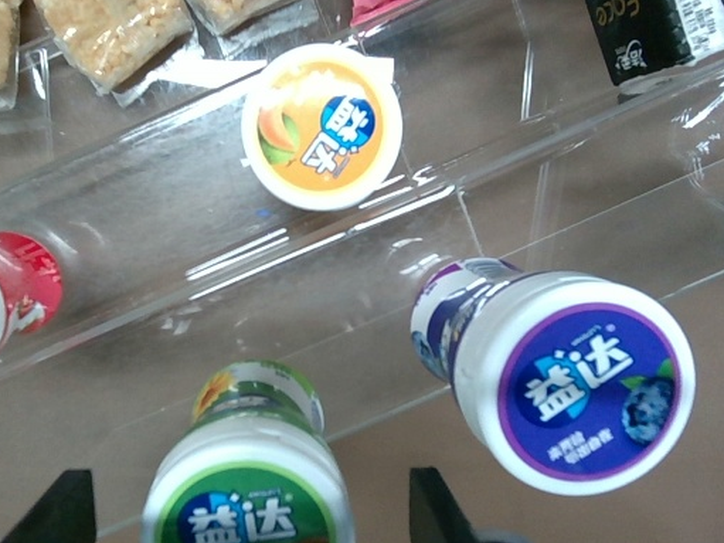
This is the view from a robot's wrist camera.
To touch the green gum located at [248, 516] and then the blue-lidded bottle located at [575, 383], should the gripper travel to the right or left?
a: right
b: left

a: right

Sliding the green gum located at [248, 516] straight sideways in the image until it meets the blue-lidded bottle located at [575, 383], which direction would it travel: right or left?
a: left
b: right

b: right

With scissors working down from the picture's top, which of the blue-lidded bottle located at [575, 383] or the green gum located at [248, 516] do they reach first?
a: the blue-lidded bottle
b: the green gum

a: the blue-lidded bottle

